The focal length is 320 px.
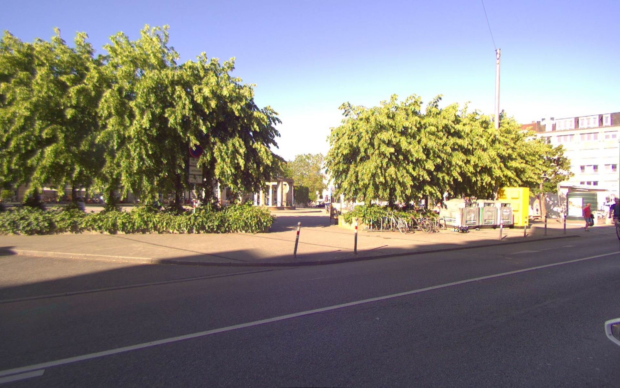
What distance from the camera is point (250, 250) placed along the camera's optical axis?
944 cm

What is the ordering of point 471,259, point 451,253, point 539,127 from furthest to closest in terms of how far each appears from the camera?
1. point 539,127
2. point 451,253
3. point 471,259

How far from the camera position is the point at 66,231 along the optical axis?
40.5ft

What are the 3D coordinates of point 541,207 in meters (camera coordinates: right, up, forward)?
(22.48, -1.03, 31.15)

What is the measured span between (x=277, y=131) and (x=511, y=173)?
50.3ft

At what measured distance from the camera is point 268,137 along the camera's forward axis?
1511 cm

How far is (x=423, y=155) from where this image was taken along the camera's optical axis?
17.4m

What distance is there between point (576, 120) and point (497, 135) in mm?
66493

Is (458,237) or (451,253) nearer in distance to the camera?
(451,253)

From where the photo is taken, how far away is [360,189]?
54.8ft

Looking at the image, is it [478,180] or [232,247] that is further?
[478,180]

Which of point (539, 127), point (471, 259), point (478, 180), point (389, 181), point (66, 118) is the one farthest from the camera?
point (539, 127)

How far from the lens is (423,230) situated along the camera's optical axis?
51.4 feet

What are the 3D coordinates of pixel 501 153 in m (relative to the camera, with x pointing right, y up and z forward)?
(11.40, 2.46, 19.12)

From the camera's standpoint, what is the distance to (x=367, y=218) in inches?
627

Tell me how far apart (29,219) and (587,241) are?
21.8 m

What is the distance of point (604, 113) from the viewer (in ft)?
211

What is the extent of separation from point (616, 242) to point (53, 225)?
2160 cm

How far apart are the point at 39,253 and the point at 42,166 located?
4.51 m

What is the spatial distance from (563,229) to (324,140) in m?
14.3

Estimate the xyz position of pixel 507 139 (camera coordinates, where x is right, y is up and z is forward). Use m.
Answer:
(11.74, 3.28, 19.10)

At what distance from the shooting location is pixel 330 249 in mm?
10019

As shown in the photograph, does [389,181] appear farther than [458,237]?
Yes
